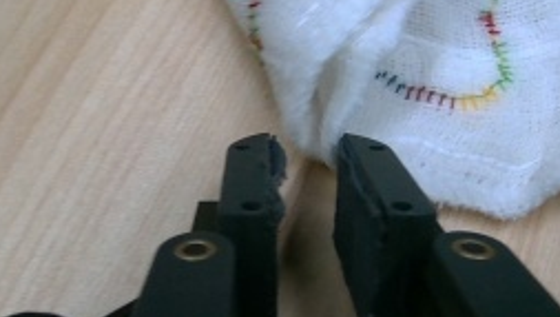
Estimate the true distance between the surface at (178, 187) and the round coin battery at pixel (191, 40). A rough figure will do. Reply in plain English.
This photo doesn't show any round coin battery.

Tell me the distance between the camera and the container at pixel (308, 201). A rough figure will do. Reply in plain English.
No container in view, so I can't say.

